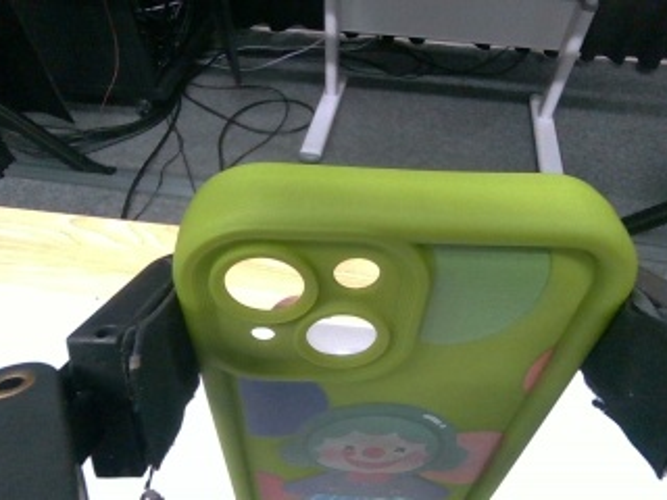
What's the range from the camera to the spot at pixel column 259, row 123? No need to be exact. Use a full sentence.
=> The spot at pixel column 259, row 123 is at a depth of 5 feet.
Can you estimate how far the spot at pixel column 407, row 334 is from the spot at pixel column 194, row 57? No need to be exact. Use a full sentence.
=> Between the spot at pixel column 194, row 57 and the spot at pixel column 407, row 334, the distance is 6 feet.
Checking: how far is the spot at pixel column 194, row 57 from my camera right now? No need to be exact. Use a full sentence.
=> The range from the camera to the spot at pixel column 194, row 57 is 6 feet.
the camera and the spot at pixel column 507, row 148 more than 2.6 feet apart?
=> Yes
What's the distance from my viewpoint to the spot at pixel column 405, row 53? No need to be exact. Use a full sentence.
=> From where the picture was taken, the spot at pixel column 405, row 53 is about 6 feet away.
How far does the camera sit from the spot at pixel column 580, row 173? No need to be exact. Use a full sentence.
=> The distance from the camera to the spot at pixel column 580, row 173 is 5 feet.
How far is it from the spot at pixel column 507, row 148 over to the spot at pixel column 405, row 53? No need to be exact. Use a full sentence.
=> A straight line from the spot at pixel column 507, row 148 to the spot at pixel column 405, row 53 would be 2 feet long.
Taking 0.26 feet as the threshold, is the spot at pixel column 40, row 392 beyond it from the camera?
=> No
